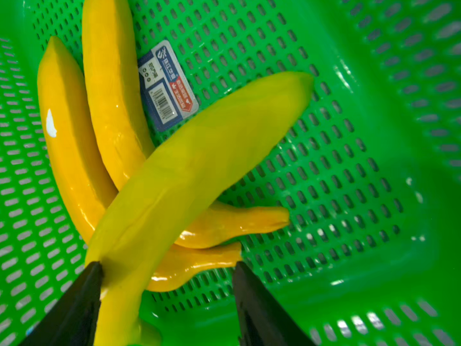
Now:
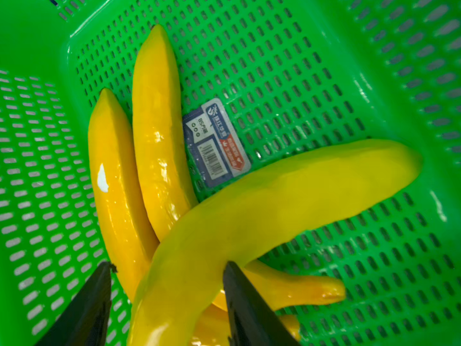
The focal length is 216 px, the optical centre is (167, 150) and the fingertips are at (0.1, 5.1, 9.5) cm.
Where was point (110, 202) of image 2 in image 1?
[59, 146]
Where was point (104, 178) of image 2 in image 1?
[52, 124]
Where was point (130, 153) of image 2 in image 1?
[81, 99]
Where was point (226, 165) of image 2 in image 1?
[176, 108]
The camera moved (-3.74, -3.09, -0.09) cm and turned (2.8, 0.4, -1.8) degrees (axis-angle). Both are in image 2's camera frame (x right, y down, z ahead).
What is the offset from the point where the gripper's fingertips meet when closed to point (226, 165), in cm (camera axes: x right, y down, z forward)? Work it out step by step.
In image 1: (176, 108)
Lens distortion: small
Without the rotation = (176, 108) rotated by (-2.8, -0.4, 1.8) degrees = (176, 119)
Shift in x = 176 − 226 = -50 px
Pixels from centre = 176 − 167 = 9 px
Depth = (focal length × move right − pixels from centre × move ahead) / shift = (216 × (-3.74) − 9 × (-0.09)) / (-50) = (-807.84 − (-0.81)) / (-50) = -807.03 / (-50) = 16.1 cm
Right of the camera = (x − centre x) × depth / focal length = (226 − 167) × 16.1 / 216 = 4.4 cm
Down from the camera = (y − centre y) × depth / focal length = (165 − 150) × 16.1 / 216 = 1.1 cm
From the fingertips = (right, down, depth) − fingertips = (4.4, 1.1, 16.1) − (0.1, 5.1, 9.5) = (4.3, -4.0, 6.6) cm
Between the fingers? no
